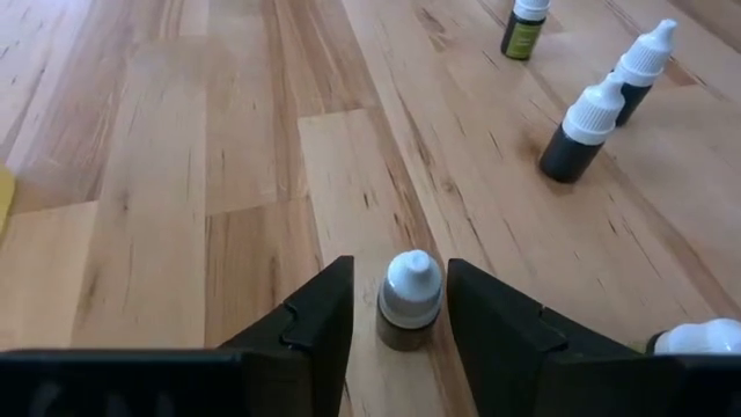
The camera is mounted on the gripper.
camera-to-small dark white-capped dropper bottle at (585, 129) distance: 14.2 cm.
the white cap at (410, 297) - width: 1.5 cm.
the small dark white-capped dropper bottle at (585, 129) len: 4.6 cm.
the small dark white-capped dropper bottle at (585, 129) grip opening: 1.8 cm.
